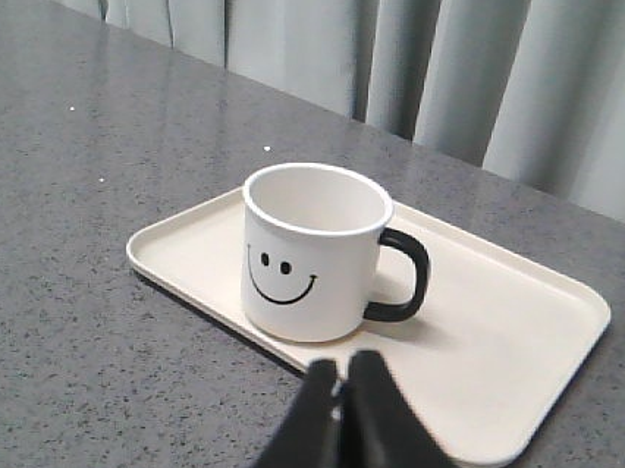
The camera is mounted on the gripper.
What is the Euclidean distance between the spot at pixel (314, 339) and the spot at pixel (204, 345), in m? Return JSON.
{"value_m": 0.068}

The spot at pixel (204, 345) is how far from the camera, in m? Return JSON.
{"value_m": 0.453}

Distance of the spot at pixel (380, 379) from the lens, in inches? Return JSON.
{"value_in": 4.1}

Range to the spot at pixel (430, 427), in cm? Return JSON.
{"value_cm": 41.1}

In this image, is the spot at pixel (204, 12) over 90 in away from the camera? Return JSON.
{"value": false}

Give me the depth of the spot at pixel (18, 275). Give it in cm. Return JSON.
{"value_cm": 49.4}

